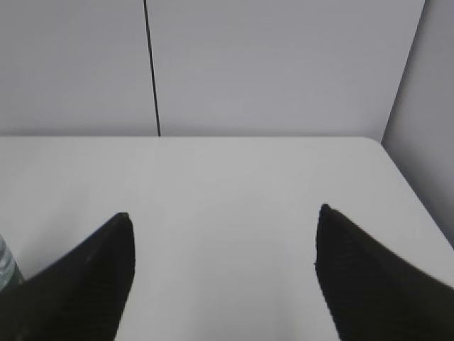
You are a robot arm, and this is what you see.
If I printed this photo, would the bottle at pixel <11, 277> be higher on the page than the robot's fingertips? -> Nope.
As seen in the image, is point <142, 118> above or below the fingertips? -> Above.
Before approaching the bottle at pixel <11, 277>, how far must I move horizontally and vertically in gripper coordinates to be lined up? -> 15.8 cm to the left, 11.7 cm down.
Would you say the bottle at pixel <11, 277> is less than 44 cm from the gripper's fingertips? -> Yep.
